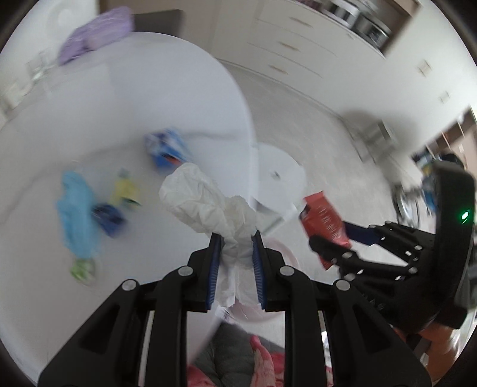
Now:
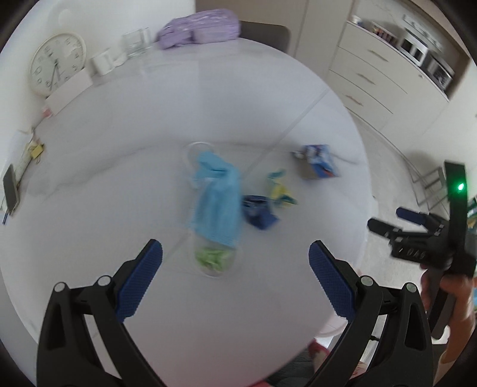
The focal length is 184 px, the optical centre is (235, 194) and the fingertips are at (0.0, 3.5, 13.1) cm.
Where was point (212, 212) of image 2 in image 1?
[68, 231]
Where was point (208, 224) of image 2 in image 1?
[69, 241]
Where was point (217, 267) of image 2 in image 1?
[85, 278]
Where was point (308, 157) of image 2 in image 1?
[148, 148]
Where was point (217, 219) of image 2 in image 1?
[73, 237]
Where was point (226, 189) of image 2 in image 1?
[71, 207]
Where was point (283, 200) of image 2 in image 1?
[128, 202]
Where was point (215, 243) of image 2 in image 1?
[79, 257]
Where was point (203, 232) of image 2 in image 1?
[72, 249]
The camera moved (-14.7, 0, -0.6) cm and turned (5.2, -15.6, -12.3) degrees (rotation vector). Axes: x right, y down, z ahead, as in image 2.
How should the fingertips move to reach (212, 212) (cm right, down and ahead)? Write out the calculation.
In image 1: (68, 231)
Lens distortion: too large to triangulate
Depth ≈ 21.8 cm
Right of the camera = (x - centre x) · depth / focal length = (212 - 235) · 21.8 / 184 = -2.7 cm
Down from the camera = (y - centre y) · depth / focal length = (212 - 194) · 21.8 / 184 = 2.1 cm
From the fingertips = (right, down, depth) - fingertips = (-2.7, 2.1, 21.8) - (0.0, 3.5, 13.1) = (-2.7, -1.4, 8.7) cm
Between the fingers? no
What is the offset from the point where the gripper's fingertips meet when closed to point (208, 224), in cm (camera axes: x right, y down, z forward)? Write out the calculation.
In image 1: (69, 241)
Lens distortion: too large to triangulate
Depth ≈ 22.0 cm
Right of the camera = (x - centre x) · depth / focal length = (208 - 235) · 22.0 / 184 = -3.2 cm
Down from the camera = (y - centre y) · depth / focal length = (224 - 194) · 22.0 / 184 = 3.6 cm
From the fingertips = (right, down, depth) - fingertips = (-3.2, 3.6, 22.0) - (0.0, 3.5, 13.1) = (-3.2, 0.1, 8.9) cm
Between the fingers? no
